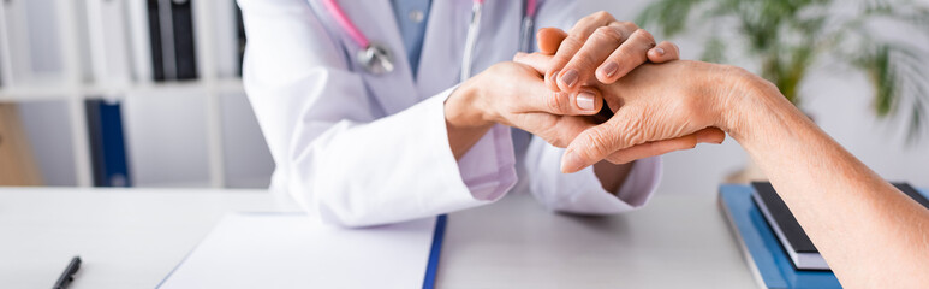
Depth estimate for the binder on shelf at (107, 143), please.
7.9 feet
